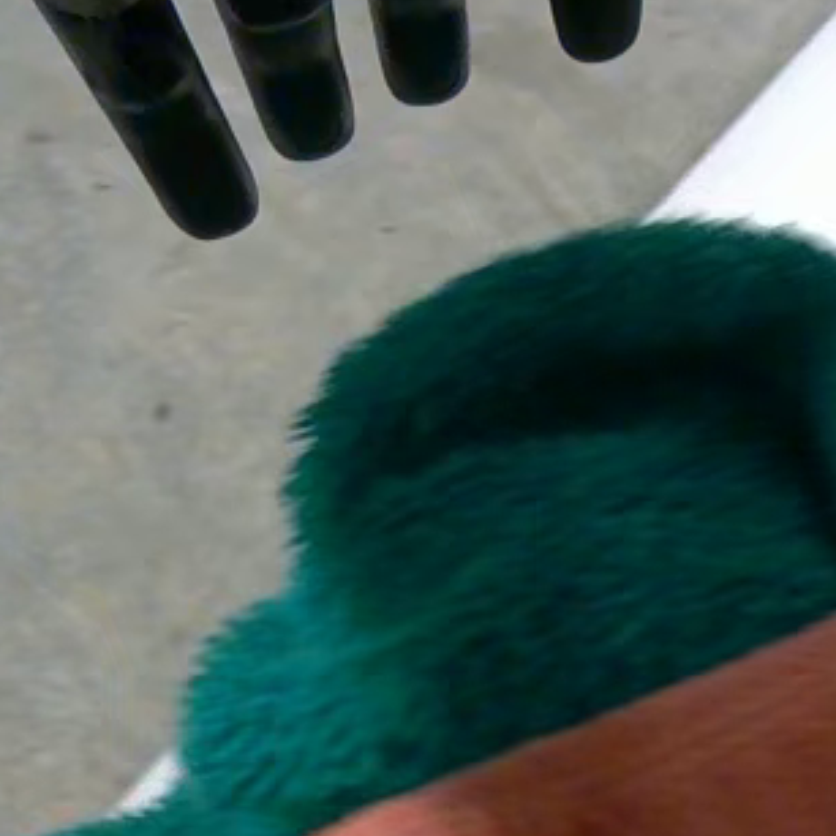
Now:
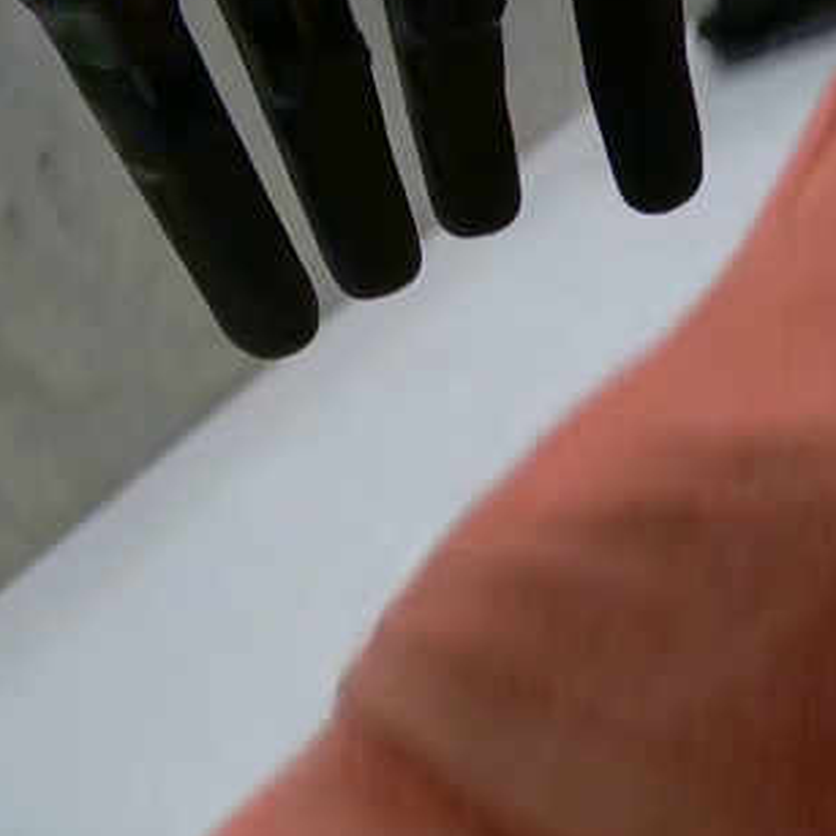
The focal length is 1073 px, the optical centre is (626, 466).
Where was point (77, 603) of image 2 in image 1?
hidden
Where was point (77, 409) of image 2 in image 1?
[617, 107]
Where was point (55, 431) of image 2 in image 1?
[600, 131]
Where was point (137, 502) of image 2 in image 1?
[712, 181]
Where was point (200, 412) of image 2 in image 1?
[732, 109]
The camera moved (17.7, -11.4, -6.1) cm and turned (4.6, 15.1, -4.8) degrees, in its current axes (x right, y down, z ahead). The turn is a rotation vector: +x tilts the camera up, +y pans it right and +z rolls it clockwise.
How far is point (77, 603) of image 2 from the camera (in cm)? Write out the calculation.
In image 1: hidden, so can't triangulate
Estimated depth ≈ 46.4 cm
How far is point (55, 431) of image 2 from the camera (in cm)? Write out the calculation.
In image 1: (600, 131)
Lens distortion: small
Corrected for the turn = (600, 131) rotated by (-4.6, -15.1, 4.8) degrees = (338, 200)
Shift in x = 338 - 55 = 283 px
Pixels from centre = 338 - 626 = -288 px
Depth = (focal length · move right - pixels from centre · move ahead) / shift = (1073 · 17.7 - (-288) · (-6.1)) / 283 = (18992.1 - 1756.8) / 283 = 17235.3 / 283 = 60.9 cm
